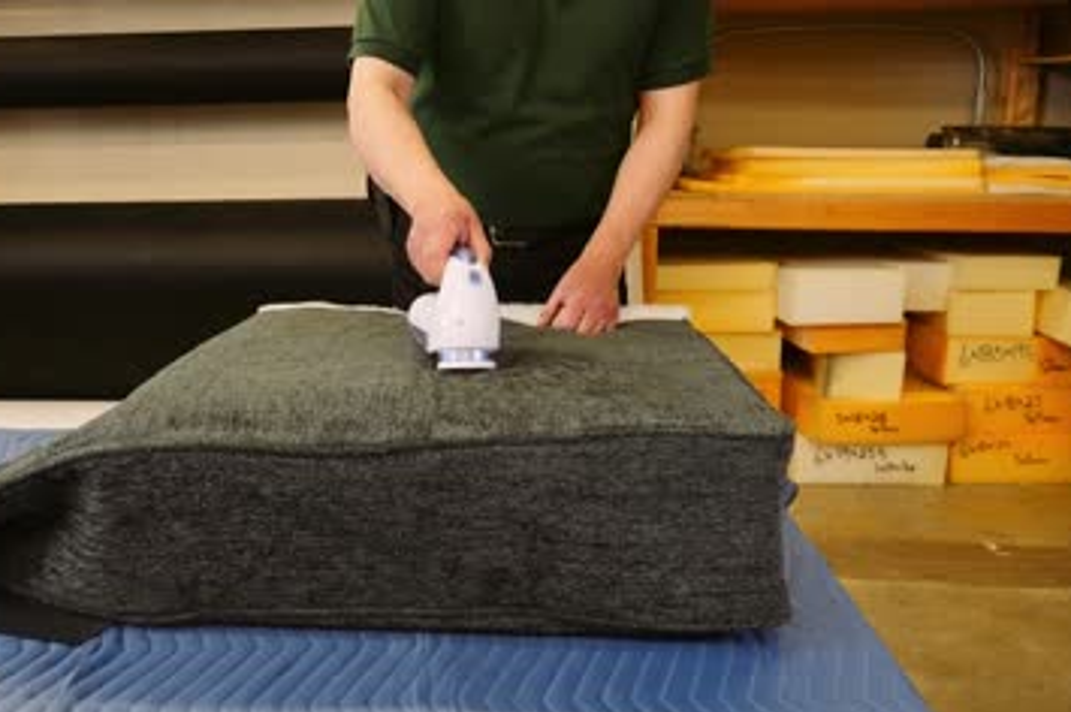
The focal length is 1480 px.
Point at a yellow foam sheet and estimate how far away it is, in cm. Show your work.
Pixel: (840, 170)
Edges: (680, 185), (982, 173)
Span in pixels = sqrt((982 - 680)^2 + (185 - 173)^2) = 302 px
Physical span ≈ 50.9 cm
Distance from the camera = focal length * physical span / span in pixels = 1480 * 50.9 / 302 = 249.4 cm
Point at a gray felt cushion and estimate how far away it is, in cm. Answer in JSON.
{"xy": [390, 490], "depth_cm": 116.9}
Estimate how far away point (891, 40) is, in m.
2.747
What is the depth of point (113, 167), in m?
2.808
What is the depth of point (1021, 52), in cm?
271.6
